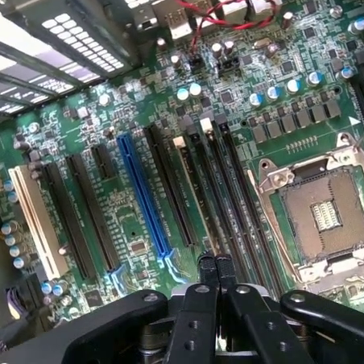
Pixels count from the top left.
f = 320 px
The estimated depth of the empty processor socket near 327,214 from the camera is 21.9 cm.
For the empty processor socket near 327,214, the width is 4.9 cm.
